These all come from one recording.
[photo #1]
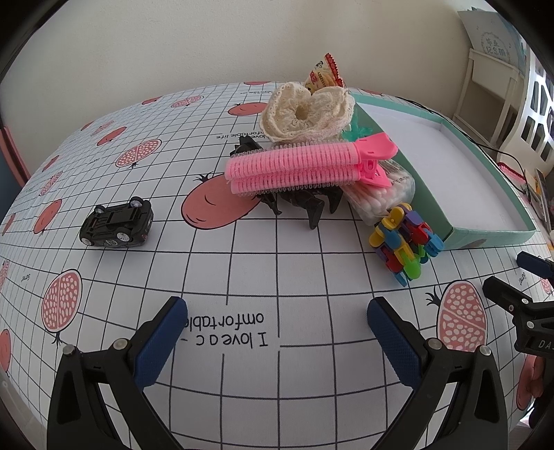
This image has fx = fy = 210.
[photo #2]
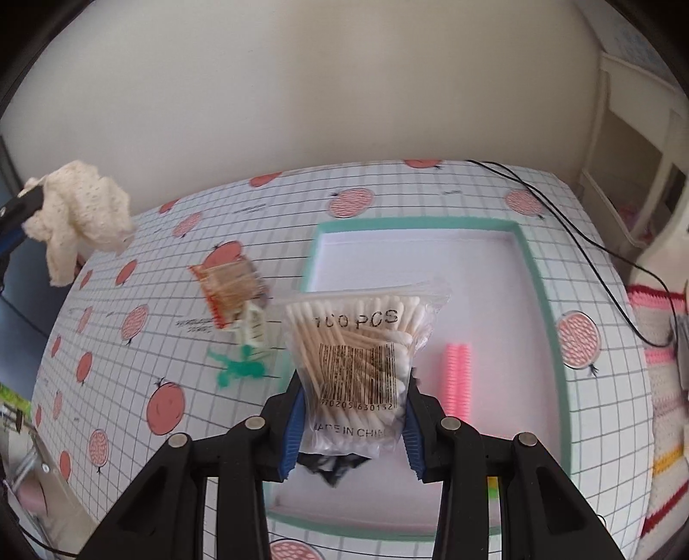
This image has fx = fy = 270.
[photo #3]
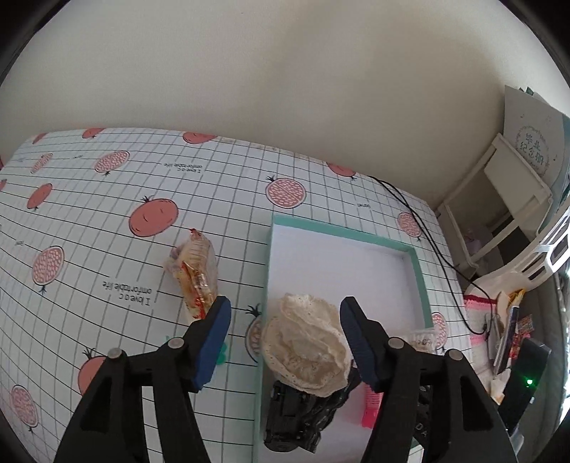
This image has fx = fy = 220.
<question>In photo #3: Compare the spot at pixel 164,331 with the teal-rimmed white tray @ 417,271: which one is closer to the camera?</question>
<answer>the spot at pixel 164,331</answer>
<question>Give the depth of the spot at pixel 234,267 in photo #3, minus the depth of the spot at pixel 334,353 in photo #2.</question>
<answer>14.0 cm</answer>
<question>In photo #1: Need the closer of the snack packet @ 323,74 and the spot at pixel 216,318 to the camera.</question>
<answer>the spot at pixel 216,318</answer>
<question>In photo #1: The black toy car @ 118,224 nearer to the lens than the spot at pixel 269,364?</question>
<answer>nope</answer>
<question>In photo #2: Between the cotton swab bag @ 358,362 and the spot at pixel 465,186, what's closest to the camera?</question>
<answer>the cotton swab bag @ 358,362</answer>
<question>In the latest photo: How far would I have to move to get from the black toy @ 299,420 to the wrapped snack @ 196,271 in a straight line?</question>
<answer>15.3 cm</answer>
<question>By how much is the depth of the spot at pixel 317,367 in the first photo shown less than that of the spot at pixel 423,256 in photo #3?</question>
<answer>25.7 cm</answer>
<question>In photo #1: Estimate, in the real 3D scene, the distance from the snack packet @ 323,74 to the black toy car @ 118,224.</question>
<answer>22.7 cm</answer>
